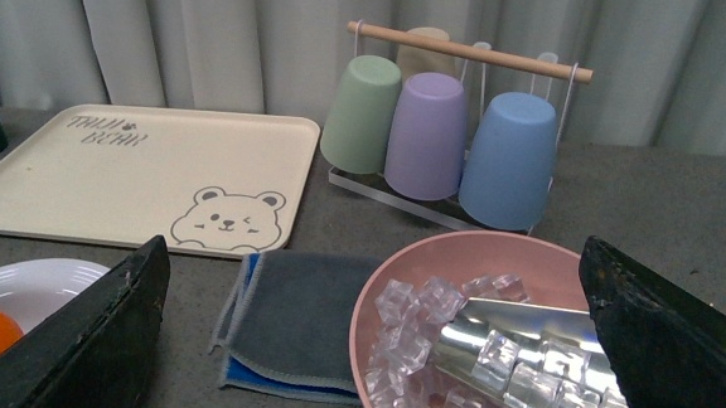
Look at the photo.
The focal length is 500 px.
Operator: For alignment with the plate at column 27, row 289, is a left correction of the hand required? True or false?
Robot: True
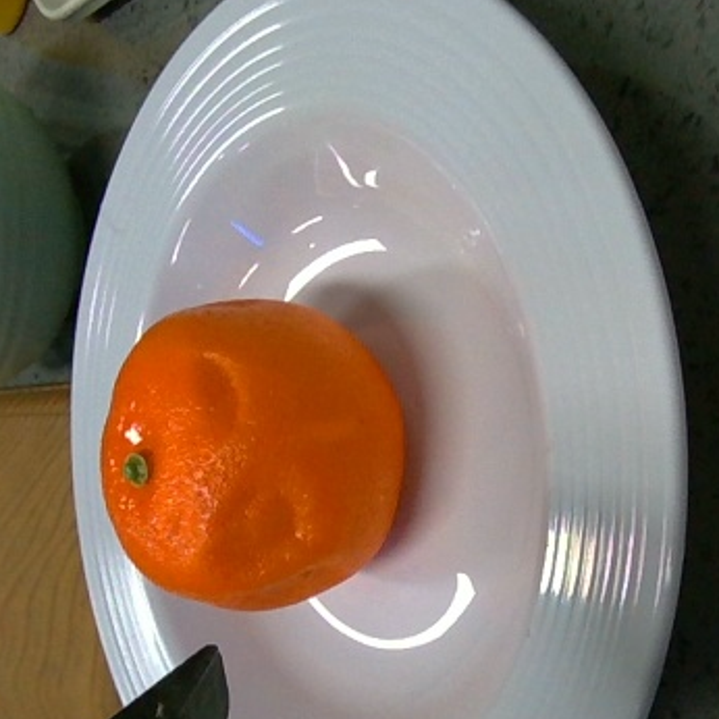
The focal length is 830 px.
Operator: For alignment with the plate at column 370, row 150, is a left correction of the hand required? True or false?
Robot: True
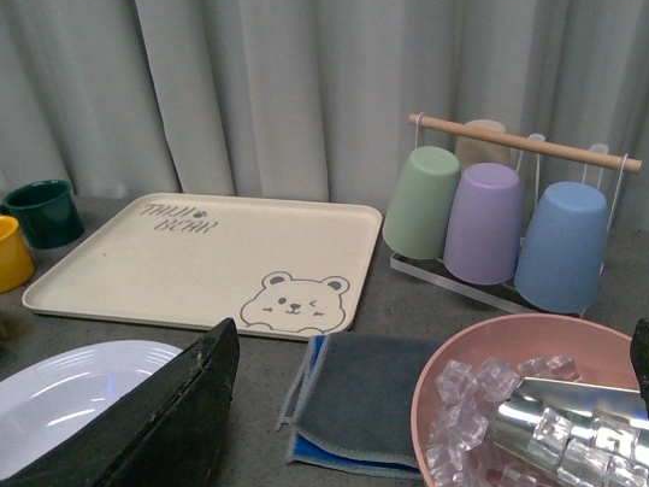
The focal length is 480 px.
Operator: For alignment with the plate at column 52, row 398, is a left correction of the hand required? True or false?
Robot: True
